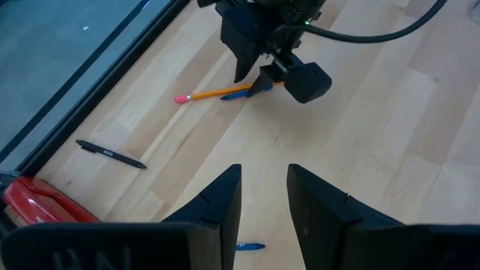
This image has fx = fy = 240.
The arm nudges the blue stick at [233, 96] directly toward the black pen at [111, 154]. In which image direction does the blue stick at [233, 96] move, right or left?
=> left
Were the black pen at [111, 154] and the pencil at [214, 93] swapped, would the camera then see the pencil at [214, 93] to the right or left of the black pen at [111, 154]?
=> left
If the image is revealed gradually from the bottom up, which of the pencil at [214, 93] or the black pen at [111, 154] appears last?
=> the pencil
